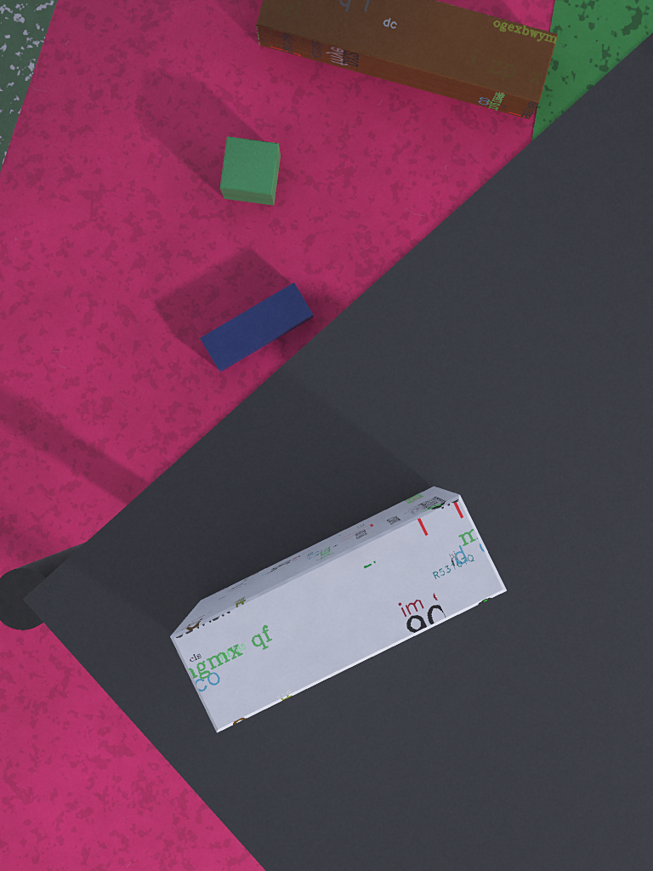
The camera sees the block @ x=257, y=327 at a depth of 76.1 centimetres.
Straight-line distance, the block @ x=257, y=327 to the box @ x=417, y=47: 20.7 centimetres.
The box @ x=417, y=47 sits 74.3 centimetres from the camera.
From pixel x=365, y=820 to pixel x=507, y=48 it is 53.5 centimetres.
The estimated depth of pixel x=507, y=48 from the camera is 74.3 centimetres.
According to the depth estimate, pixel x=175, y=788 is 77.6 centimetres from the camera.
